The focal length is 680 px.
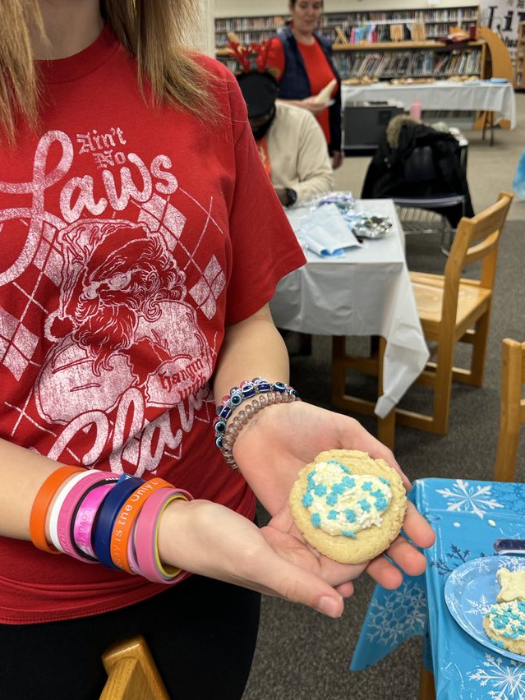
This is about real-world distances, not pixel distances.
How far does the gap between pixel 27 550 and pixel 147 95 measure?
1.71 ft

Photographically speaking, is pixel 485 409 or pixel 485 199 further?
pixel 485 199

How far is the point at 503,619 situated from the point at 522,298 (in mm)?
3675

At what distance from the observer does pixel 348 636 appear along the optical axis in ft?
6.36

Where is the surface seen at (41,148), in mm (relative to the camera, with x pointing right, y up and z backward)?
(-225, 206, -679)

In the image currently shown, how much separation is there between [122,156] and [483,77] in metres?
12.1

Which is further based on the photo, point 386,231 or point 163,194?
point 386,231

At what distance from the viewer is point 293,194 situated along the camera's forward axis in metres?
3.02

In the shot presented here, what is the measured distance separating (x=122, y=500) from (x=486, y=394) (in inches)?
108

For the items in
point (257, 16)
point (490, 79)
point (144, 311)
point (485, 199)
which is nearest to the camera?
point (144, 311)

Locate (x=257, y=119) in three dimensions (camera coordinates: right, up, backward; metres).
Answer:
(-0.02, 1.02, -2.99)

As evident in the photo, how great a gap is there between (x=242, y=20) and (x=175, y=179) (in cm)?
1606

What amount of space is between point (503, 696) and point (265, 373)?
44 cm

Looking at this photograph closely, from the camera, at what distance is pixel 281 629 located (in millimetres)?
1971

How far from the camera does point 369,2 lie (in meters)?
15.7

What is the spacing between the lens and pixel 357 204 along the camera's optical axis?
3.13 metres

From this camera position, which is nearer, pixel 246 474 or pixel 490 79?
pixel 246 474

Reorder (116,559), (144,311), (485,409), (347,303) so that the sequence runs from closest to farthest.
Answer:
(116,559), (144,311), (347,303), (485,409)

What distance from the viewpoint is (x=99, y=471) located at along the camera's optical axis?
0.69m

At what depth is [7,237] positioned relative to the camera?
25.6 inches

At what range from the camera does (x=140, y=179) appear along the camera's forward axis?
0.73m

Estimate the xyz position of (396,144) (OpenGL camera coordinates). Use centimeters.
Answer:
(86, 133, -441)

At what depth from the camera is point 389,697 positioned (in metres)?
1.76
